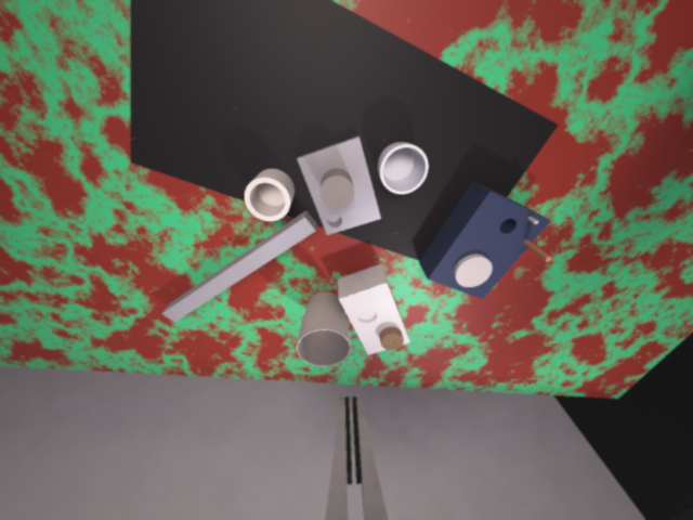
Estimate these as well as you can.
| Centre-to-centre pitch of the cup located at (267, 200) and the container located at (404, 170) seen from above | 14.2 cm |
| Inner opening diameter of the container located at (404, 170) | 4.3 cm |
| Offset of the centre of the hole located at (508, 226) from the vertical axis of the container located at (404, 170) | 13.9 cm |
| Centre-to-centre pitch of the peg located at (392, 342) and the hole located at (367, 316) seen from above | 5.0 cm |
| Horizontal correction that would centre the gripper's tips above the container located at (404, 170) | 7.1 cm |
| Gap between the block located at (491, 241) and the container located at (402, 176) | 6.9 cm |
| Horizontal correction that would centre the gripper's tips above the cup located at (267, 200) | 7.2 cm |
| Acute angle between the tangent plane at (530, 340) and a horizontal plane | 0 deg |
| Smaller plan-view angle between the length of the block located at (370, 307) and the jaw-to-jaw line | 69 deg |
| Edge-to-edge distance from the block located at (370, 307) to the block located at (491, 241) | 4.8 cm |
